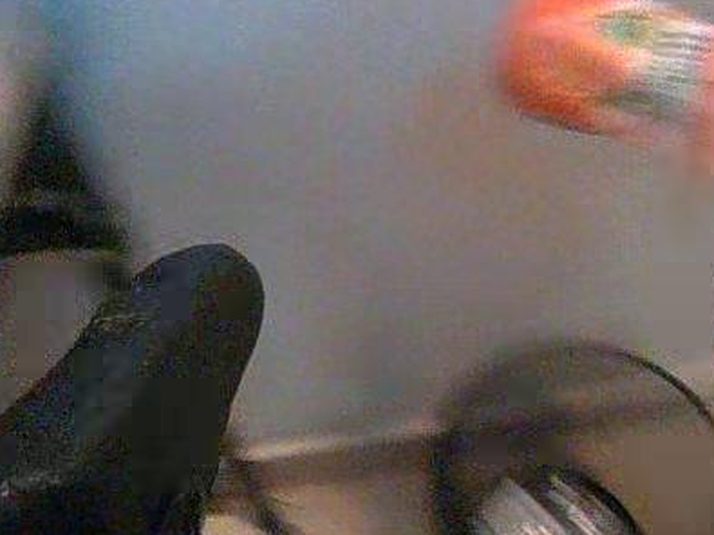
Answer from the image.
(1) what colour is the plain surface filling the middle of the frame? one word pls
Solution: Grey
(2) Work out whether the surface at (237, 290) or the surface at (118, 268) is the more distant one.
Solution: The surface at (118, 268).
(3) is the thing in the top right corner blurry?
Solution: Yes, it's blurred
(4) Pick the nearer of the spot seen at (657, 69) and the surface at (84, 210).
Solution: The spot seen at (657, 69).
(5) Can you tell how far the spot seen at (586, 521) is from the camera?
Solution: 78.3 centimetres.
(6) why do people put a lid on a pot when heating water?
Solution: It keeps the heat in, so the water boils sooner.
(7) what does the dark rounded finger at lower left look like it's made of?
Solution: Black rubber or plastic
